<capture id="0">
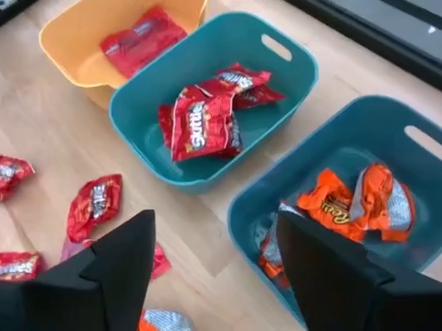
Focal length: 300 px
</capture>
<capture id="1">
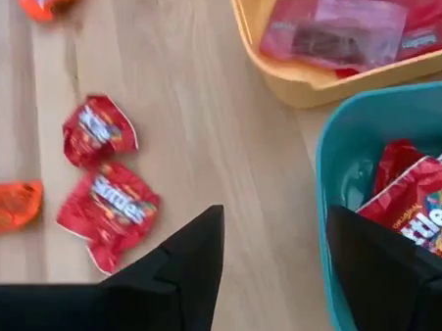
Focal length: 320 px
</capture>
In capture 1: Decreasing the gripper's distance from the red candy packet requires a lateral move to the left.
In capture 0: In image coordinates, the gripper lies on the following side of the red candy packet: right.
